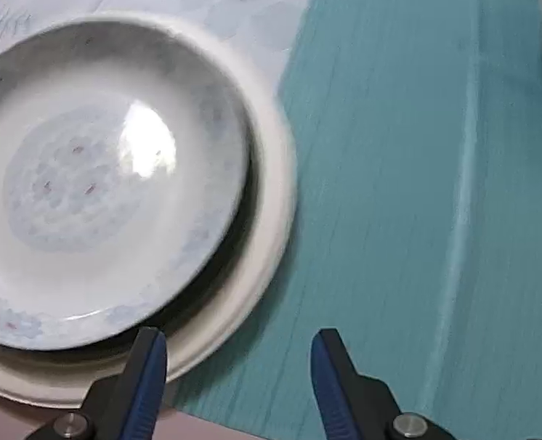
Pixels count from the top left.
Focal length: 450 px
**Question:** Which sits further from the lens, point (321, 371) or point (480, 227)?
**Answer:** Point (480, 227).

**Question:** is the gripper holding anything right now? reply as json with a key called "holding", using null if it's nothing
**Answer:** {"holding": null}

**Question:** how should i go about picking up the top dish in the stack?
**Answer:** grip it gently by the rim and lift it straight up so it doesn't knock against the one below.

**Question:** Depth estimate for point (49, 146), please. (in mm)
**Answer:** Approx. 212 millimetres.

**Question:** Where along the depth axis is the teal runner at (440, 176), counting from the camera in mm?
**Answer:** Approx. 230 millimetres.

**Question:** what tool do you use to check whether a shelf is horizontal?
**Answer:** a spirit level

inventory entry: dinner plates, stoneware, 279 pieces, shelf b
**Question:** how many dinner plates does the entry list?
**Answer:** the entry lists 279 pieces.

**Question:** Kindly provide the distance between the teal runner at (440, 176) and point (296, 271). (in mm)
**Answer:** Approx. 96 millimetres.

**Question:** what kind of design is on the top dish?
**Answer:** pale blue floral with small red bits

